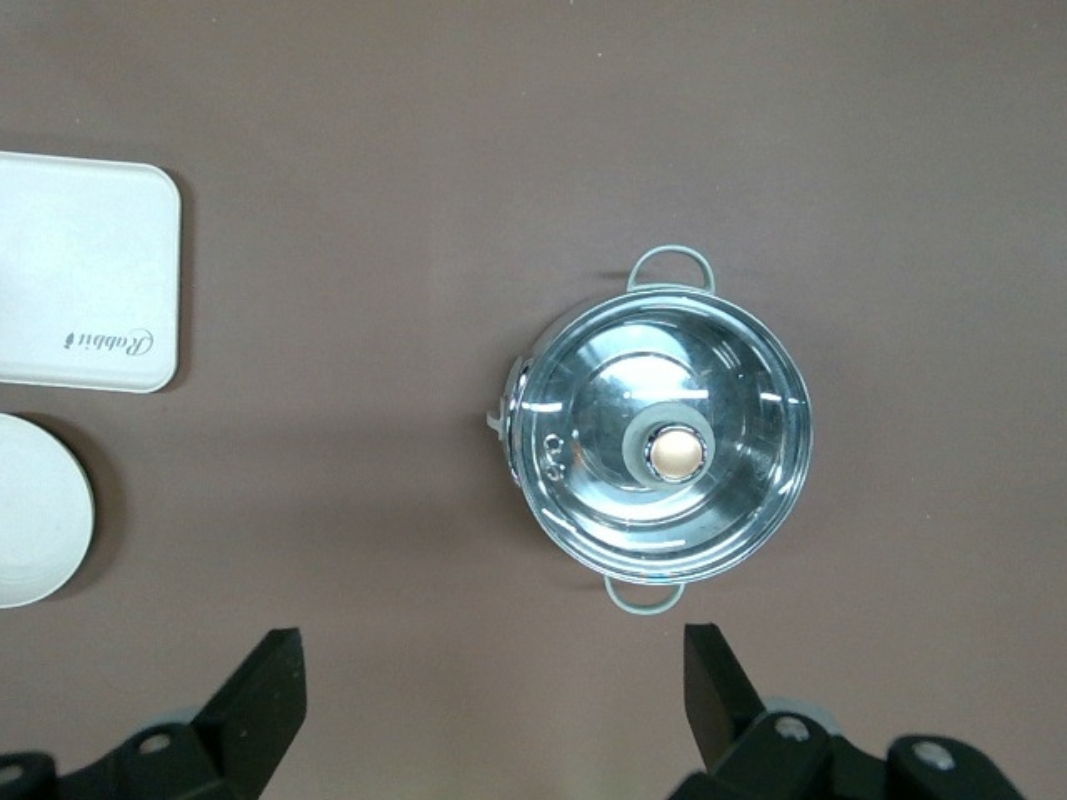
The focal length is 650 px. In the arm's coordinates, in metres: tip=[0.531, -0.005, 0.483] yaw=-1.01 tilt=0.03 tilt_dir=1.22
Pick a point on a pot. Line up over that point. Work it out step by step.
Pot: at (654, 420)
Where the gripper would land: (527, 432)
Error right in the image: about 0.096 m
Error up in the image: about 0.013 m
Image right, in the arm's axes = (cos(yaw), sin(yaw)) = (cos(-1.01), sin(-1.01)) = (0.532, -0.847)
Image up, in the arm's axes = (-sin(yaw), cos(yaw)) = (0.847, 0.532)
Move = error right * image right + error up * image up = 0.096 * (0.532, -0.847) + 0.013 * (0.847, 0.532) = (0.062, -0.074) m
Goal = tip + move = (0.531, -0.005) + (0.062, -0.074) = (0.593, -0.079) m
Distance to move = sqrt(0.062^2 + (-0.074)^2) = 0.097 m
Lined up before the move (within 0.02 m)? 0.097 >= 0.02, so no
